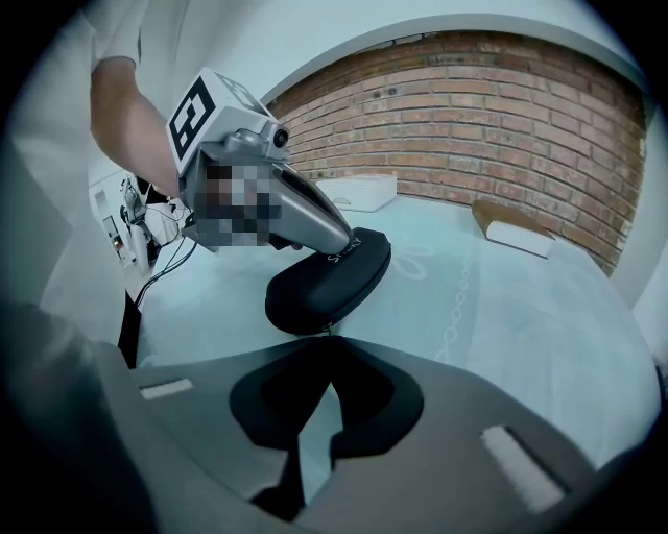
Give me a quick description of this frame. A wide-angle gripper view of a light-covered table with a black oval case, a second grey handheld device with a black-and-white marker reaching in from the left, a couple of boxes and a brick wall behind.
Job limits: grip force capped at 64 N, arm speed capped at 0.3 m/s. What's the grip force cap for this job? 64 N
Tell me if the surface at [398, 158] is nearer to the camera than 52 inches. yes
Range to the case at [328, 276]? 4.7 inches
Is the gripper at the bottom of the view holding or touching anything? Its black jaw tips are at the near end of a black oval case, at or just touching it.
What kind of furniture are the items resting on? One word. Table
